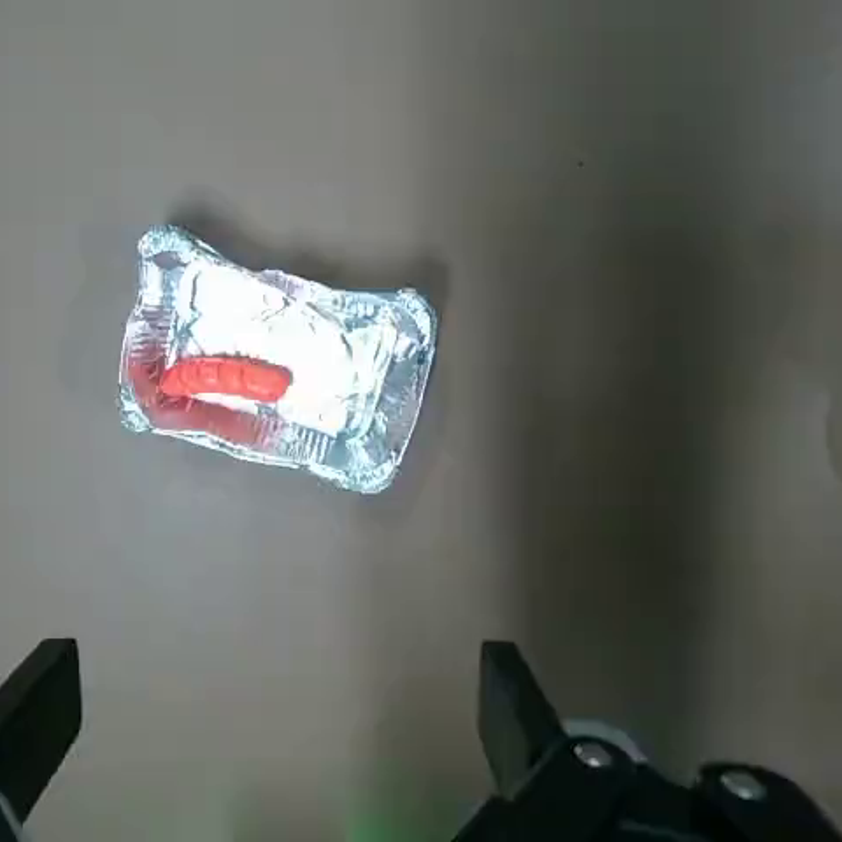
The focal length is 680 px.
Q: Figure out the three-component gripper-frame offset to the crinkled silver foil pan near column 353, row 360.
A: right by 2.7cm, then up by 5.7cm, then forward by 37.8cm
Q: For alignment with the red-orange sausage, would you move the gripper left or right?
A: left
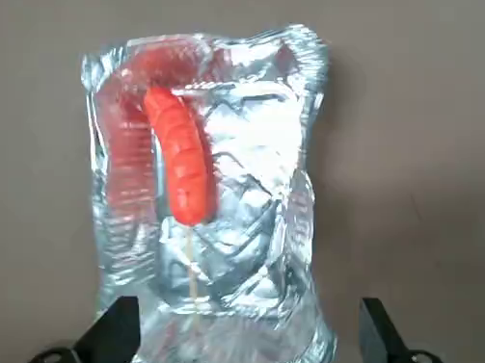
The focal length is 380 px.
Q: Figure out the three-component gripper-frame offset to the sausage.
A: left by 5.5cm, then up by 5.3cm, then forward by 11.4cm
